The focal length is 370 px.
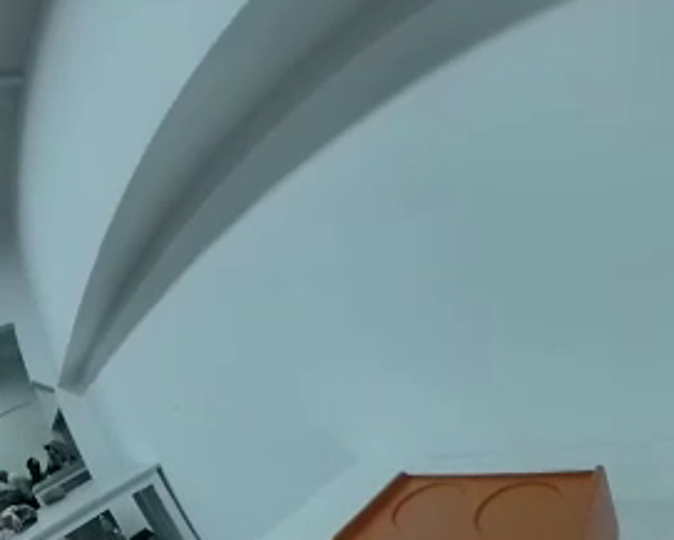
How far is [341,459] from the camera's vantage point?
0.74m

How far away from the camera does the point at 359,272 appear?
0.62 m

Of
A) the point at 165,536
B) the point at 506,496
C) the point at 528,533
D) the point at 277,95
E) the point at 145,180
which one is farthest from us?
the point at 165,536

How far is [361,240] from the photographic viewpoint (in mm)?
613

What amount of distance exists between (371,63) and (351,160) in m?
0.15

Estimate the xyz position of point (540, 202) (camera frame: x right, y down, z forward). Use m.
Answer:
(0.235, -0.092, 0.415)

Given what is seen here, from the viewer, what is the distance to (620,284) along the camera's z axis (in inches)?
13.93

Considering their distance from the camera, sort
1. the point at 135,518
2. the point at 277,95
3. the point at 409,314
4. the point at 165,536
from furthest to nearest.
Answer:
the point at 135,518
the point at 165,536
the point at 277,95
the point at 409,314

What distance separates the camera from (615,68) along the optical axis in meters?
0.34

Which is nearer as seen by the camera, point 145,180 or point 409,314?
point 409,314

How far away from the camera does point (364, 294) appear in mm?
624

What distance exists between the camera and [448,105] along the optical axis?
1.595ft

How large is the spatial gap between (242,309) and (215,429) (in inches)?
19.66

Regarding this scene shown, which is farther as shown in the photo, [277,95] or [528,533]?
[277,95]

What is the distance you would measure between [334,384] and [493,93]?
1.812 ft

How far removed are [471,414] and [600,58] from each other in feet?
1.66

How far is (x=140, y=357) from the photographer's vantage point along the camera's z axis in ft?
4.82

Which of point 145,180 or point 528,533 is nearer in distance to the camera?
point 528,533

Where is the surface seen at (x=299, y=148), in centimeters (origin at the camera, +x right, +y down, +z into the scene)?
(-6.7, -20.9, 68.3)

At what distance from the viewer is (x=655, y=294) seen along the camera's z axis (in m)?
0.33

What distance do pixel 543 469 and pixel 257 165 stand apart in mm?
723

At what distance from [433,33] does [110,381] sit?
216.4cm

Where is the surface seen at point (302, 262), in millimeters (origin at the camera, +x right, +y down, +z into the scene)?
(-63, -14, 717)
